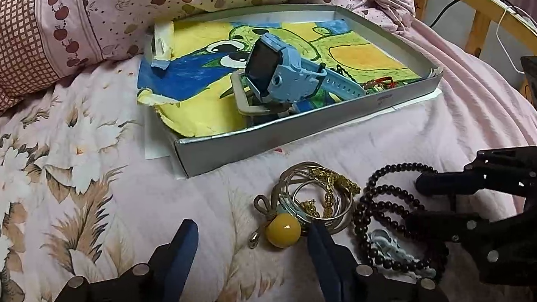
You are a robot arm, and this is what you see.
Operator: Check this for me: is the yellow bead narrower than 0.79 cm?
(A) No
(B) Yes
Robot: (A) No
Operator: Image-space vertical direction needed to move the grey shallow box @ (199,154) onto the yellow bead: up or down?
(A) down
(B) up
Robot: (A) down
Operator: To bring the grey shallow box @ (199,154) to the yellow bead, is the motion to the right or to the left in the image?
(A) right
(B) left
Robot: (A) right
